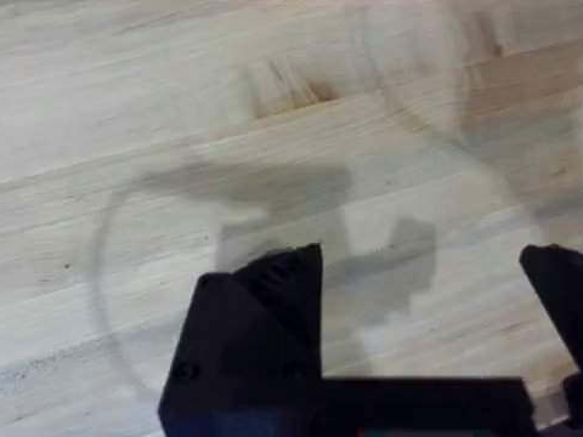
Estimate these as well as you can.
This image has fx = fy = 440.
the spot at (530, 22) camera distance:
403 mm
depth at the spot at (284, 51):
380 mm
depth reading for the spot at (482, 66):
399 mm
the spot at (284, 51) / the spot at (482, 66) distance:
183 mm
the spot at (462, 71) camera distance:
397 mm
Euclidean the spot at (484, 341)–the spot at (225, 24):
367 mm
